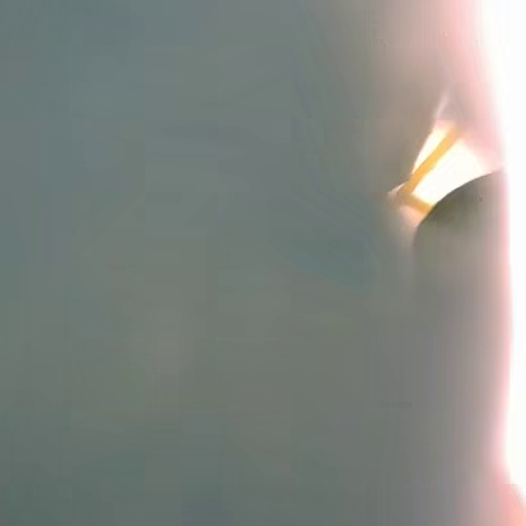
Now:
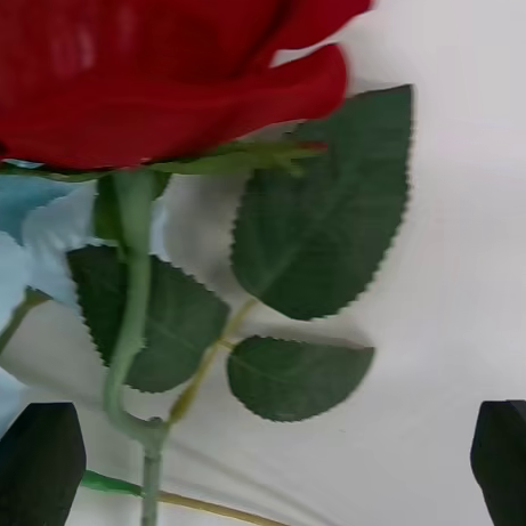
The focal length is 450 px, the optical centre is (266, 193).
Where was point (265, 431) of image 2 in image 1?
out of view
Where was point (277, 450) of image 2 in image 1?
out of view
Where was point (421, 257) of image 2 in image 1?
out of view
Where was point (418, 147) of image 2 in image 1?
out of view
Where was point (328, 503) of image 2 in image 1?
out of view
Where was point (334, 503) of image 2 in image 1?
out of view
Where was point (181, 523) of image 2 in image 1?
out of view
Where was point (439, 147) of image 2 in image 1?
out of view
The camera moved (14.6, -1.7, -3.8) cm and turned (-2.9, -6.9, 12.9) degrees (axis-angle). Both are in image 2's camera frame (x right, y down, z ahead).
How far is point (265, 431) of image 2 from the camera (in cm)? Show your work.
Match in image 1: out of view, so can't triangulate
Depth by eye ≈ 16.3 cm
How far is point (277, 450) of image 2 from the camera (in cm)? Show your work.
Match in image 1: out of view, so can't triangulate
Depth by eye ≈ 16.7 cm
